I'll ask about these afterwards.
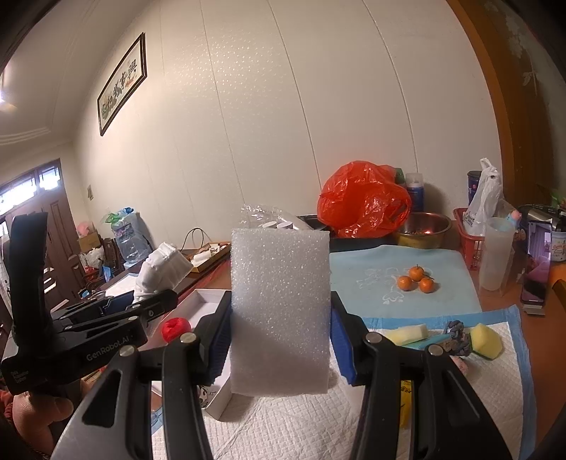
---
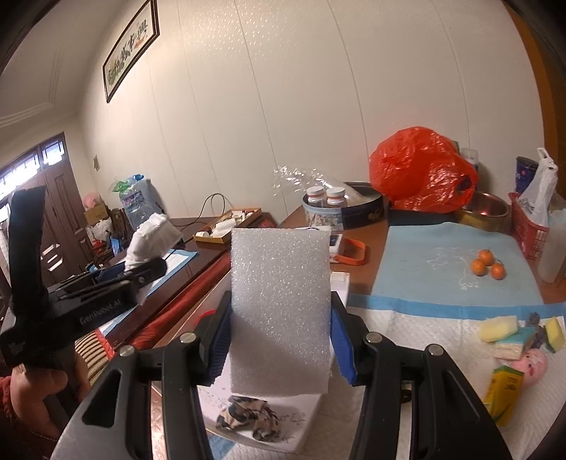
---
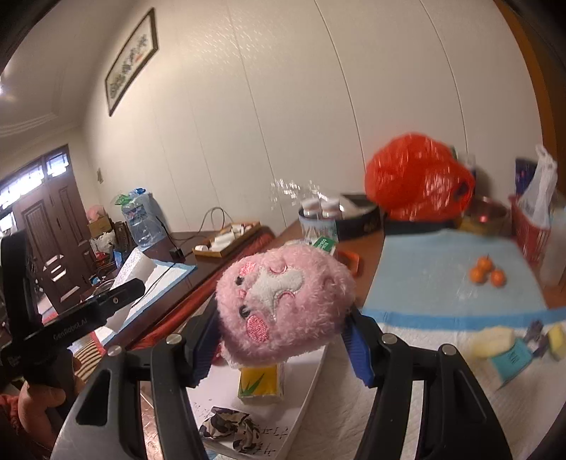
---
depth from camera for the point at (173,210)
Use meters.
Approximately 1.433m

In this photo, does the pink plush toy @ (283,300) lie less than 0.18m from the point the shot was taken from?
Yes

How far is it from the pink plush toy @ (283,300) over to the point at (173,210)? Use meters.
Approximately 1.568m

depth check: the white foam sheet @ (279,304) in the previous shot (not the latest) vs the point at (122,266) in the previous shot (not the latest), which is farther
The point at (122,266) in the previous shot (not the latest)

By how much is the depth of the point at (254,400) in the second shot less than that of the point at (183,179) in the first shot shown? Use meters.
0.976m

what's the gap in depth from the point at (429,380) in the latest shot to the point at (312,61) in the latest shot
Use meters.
Approximately 0.538m

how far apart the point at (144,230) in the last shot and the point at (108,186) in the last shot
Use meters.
Approximately 1.432m

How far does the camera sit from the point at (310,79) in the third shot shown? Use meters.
Approximately 0.636m

